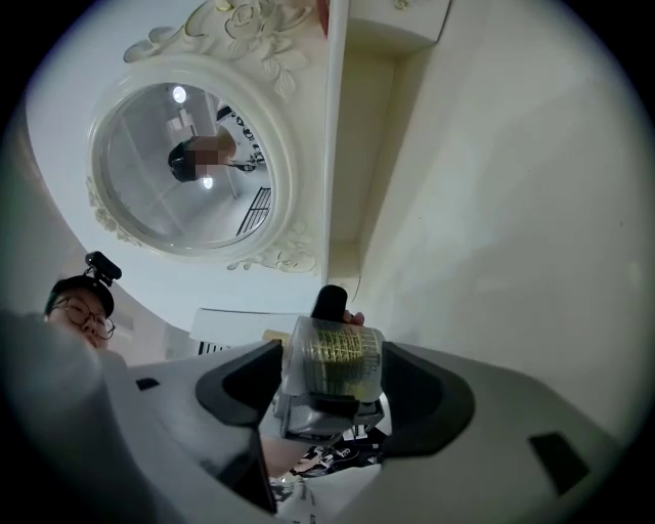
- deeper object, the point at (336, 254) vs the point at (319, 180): the point at (336, 254)
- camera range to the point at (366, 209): 29.4 cm
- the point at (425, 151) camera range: 11.5 cm
